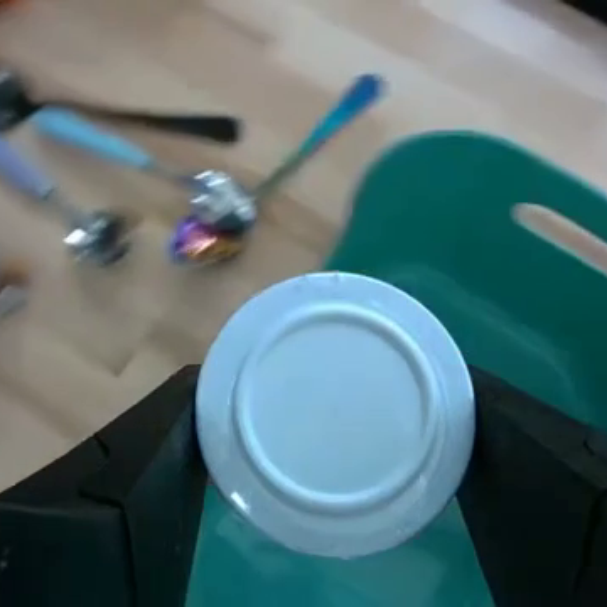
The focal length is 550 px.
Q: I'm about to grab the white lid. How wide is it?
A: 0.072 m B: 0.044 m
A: B: 0.044 m
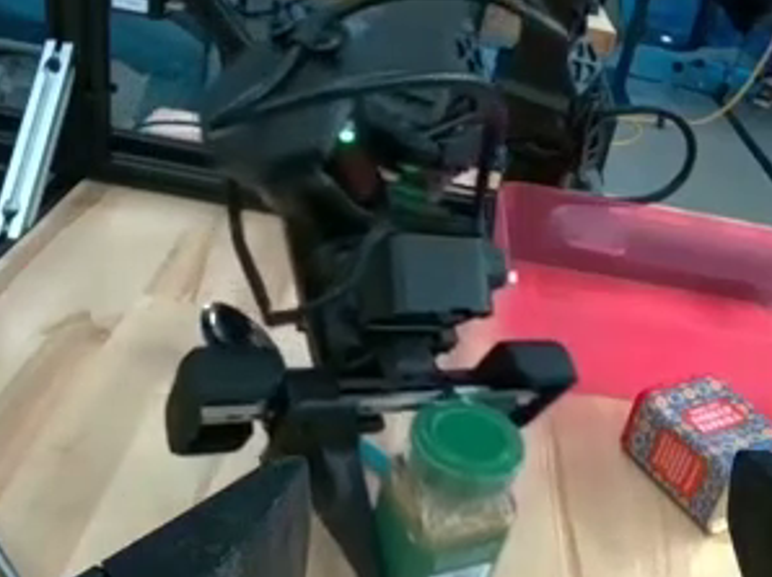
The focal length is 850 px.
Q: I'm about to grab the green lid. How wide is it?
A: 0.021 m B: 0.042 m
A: B: 0.042 m
